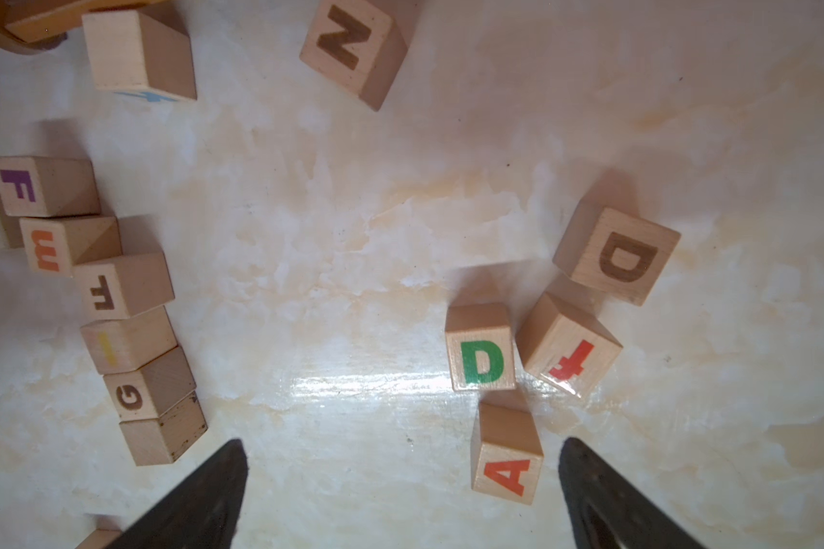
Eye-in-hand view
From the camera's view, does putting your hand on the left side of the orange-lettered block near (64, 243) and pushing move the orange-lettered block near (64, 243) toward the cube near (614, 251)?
Yes
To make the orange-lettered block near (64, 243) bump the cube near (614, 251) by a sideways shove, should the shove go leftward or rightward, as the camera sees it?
Rightward
